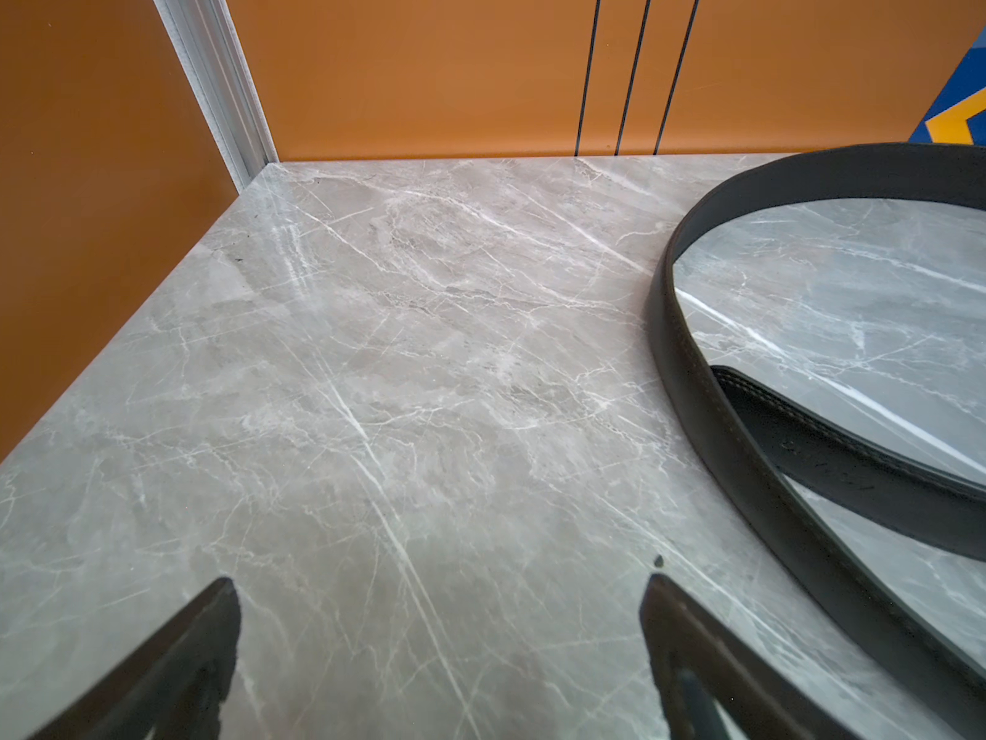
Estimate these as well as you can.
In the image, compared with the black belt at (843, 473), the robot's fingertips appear lower.
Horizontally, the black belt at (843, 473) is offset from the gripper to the right.
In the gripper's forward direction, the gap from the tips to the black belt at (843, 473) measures 6 centimeters.
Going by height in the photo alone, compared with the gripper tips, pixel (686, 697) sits lower.
